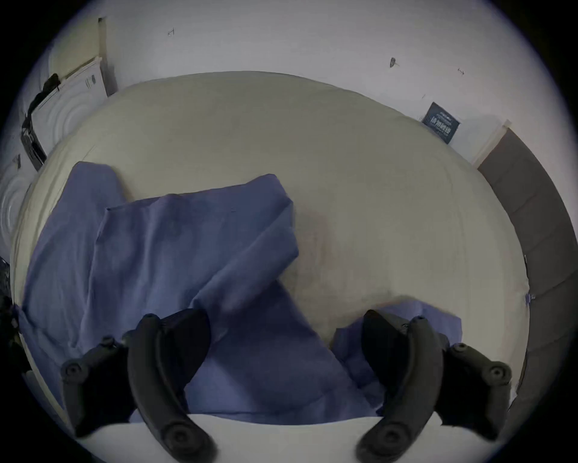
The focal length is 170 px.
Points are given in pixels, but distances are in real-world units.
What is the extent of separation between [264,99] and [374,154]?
21.1cm

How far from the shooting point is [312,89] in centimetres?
33.6

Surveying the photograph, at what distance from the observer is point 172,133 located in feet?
0.538

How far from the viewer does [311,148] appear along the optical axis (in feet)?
0.568

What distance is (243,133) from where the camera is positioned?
0.172 meters

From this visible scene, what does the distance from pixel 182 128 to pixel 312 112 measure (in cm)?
19.8

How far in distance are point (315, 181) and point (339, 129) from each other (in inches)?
5.31

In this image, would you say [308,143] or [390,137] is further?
[390,137]

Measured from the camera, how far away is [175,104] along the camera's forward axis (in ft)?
0.715

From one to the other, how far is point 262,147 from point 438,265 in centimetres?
21.9

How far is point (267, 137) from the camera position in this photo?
172mm

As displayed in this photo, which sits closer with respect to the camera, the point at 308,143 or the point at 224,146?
the point at 224,146

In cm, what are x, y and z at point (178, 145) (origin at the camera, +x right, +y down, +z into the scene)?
(-12.4, -9.8, 15.2)

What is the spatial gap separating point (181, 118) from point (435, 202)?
38.0 centimetres

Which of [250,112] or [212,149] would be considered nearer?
[212,149]

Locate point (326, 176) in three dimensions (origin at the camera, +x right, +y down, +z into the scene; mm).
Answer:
(35, -52, 152)

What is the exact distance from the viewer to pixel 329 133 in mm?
202

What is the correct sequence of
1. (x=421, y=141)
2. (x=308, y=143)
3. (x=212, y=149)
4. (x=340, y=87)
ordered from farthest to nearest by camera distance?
(x=340, y=87) → (x=421, y=141) → (x=308, y=143) → (x=212, y=149)

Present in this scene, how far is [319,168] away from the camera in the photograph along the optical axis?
0.157 meters

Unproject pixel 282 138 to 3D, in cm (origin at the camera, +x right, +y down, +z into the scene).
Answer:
(-0.8, -10.5, 17.5)

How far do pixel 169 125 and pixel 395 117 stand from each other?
21.17 inches

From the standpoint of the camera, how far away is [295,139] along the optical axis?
178 mm

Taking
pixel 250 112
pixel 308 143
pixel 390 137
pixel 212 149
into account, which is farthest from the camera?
pixel 390 137
